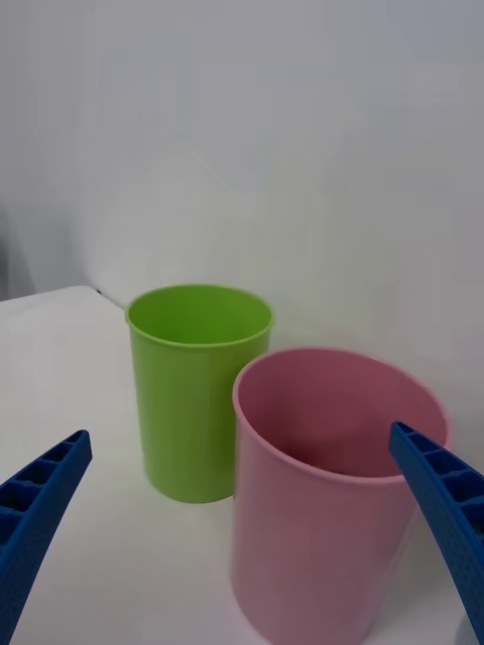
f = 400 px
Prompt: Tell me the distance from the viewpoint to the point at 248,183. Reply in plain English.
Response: The distance from the camera to the point at 248,183 comes out to 554 mm.

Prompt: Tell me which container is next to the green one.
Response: A pink container is next to the green one.

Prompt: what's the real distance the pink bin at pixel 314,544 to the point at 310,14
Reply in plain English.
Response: Measured in 3D, the distance from the pink bin at pixel 314,544 to the point at 310,14 is 514 mm.

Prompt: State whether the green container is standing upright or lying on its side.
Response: standing upright

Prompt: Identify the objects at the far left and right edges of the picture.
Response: They are the blue fingers of a gripper.

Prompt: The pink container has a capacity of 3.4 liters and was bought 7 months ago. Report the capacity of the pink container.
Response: 3.4 liters

